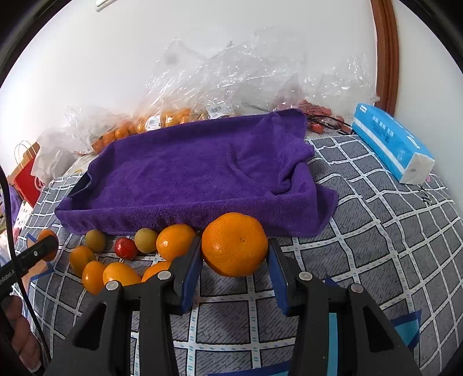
Prompt: Compare the depth of the small red fruit and the grey checked cloth; which is closer to the camera?
Response: The grey checked cloth, I think.

Prompt: Give your best guess for how wide the large orange located at x=233, y=243 is. Use centimetres.
Response: Somewhere near 4.1 centimetres.

